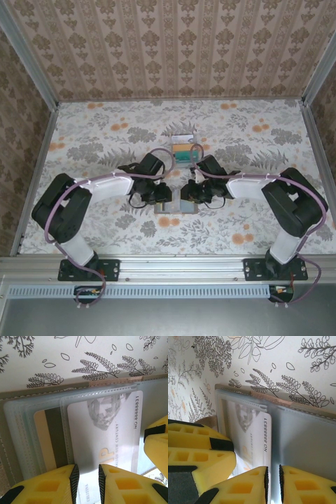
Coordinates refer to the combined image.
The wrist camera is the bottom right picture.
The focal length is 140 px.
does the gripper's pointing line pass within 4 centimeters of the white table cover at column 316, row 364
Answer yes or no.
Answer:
No.
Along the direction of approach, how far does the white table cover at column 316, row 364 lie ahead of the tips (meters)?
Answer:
Approx. 0.008 meters.
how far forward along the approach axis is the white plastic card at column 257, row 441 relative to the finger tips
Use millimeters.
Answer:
Approx. 19 millimeters.
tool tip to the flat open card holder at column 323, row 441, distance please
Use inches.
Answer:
Approx. 1.6 inches.
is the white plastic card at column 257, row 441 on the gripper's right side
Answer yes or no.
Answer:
No.
